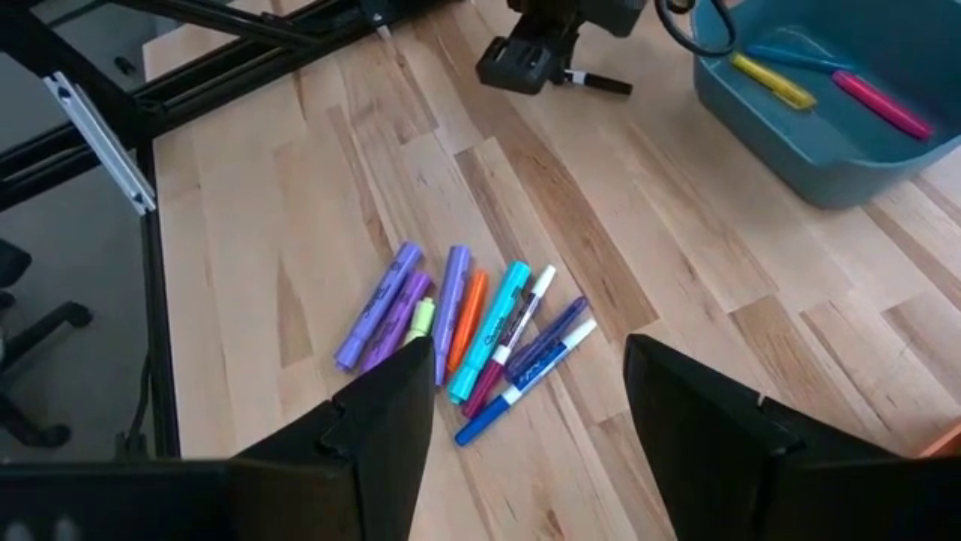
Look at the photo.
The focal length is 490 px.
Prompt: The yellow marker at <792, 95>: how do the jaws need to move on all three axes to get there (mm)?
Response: 249 mm to the right, 52 mm up and 347 mm forward in the gripper frame.

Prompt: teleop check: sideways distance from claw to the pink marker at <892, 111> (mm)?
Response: It's 315 mm to the right.

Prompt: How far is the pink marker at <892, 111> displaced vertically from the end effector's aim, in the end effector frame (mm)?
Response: You need 40 mm up.

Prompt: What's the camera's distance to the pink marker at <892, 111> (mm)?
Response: I'd say 389 mm.

